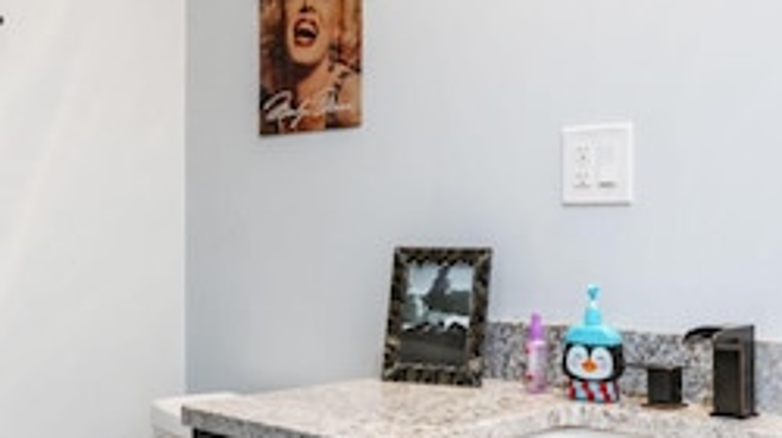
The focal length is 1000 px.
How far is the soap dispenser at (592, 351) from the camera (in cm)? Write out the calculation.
Edge pixels: (595, 285), (594, 403)
Physical span: about 18.0 cm
Apparent span = sqrt((595 - 594)^2 + (403 - 285)^2) = 118 px
Distance from the camera = focal length * physical span / apparent span = 1000 * 18.0 / 118 = 152.5 cm
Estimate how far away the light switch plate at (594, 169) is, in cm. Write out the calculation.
Edge pixels: (599, 122), (599, 206)
Physical span: about 13.6 cm
Apparent span = 206 - 122 = 84 px
Distance from the camera = focal length * physical span / apparent span = 1000 * 13.6 / 84 = 161.9 cm
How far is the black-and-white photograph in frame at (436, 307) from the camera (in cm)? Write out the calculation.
Edge pixels: (436, 246), (436, 383)
Physical span: about 24.6 cm
Apparent span = 383 - 246 = 137 px
Distance from the camera = focal length * physical span / apparent span = 1000 * 24.6 / 137 = 179.6 cm
